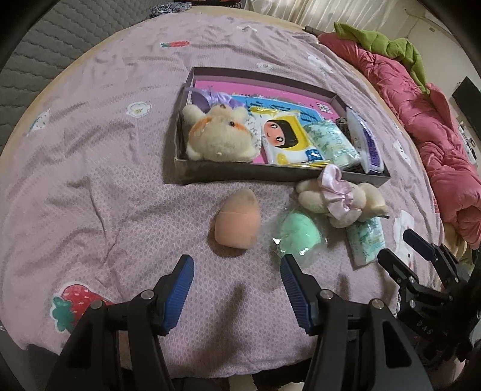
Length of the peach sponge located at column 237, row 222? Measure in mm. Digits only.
54
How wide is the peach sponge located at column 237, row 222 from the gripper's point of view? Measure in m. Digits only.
0.037
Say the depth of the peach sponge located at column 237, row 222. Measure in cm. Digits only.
14.7
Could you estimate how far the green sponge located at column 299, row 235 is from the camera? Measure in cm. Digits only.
15.4
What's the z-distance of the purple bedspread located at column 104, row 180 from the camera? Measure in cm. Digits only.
14.6
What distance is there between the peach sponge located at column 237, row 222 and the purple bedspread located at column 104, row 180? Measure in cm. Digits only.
13.7
